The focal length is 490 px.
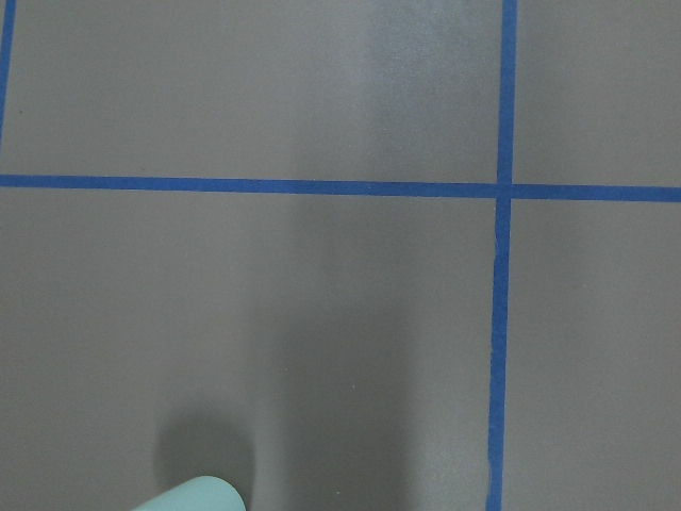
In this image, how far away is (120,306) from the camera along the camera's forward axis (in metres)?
0.376

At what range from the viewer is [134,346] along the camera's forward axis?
1.219ft

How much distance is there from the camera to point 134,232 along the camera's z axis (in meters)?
0.378

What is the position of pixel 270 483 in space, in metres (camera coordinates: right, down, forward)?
(-0.050, 0.164, 0.350)

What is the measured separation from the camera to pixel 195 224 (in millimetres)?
372

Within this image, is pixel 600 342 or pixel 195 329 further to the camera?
pixel 195 329

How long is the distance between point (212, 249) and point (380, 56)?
0.189 meters

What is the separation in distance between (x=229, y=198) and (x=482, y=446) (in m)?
0.251

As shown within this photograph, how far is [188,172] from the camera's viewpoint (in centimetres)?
37.5

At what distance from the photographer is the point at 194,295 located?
14.48 inches

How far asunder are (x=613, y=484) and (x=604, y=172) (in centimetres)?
20.5

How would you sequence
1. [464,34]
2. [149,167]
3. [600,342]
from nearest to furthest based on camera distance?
[600,342] → [464,34] → [149,167]

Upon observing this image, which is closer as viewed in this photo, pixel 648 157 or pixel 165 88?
pixel 648 157

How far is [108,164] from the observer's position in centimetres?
38.5

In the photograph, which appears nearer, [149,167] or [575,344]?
[575,344]

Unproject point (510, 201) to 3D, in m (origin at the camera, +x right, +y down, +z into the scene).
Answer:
(0.117, -0.036, 0.339)

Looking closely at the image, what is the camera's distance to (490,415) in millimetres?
332

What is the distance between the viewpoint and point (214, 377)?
361 millimetres

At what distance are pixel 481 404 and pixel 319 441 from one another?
11.5 cm

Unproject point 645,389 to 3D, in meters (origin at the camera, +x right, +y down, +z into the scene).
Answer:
(0.199, 0.088, 0.319)

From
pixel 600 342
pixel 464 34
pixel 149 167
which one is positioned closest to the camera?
pixel 600 342

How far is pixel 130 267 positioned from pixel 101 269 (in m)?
0.024

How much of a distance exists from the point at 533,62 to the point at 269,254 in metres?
0.232
